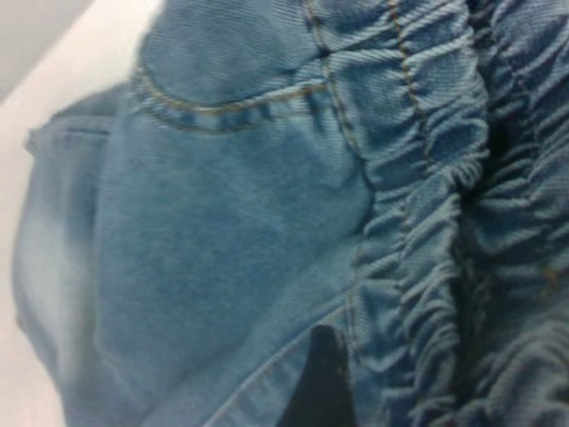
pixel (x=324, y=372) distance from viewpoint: 10.3 cm
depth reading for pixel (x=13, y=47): 52.7 cm
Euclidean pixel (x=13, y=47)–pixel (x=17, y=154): 10.9 cm
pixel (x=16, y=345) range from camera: 60.1 cm
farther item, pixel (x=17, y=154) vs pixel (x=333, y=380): pixel (x=17, y=154)
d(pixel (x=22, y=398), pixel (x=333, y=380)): 59.7 cm
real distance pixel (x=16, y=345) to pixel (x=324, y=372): 59.1 cm
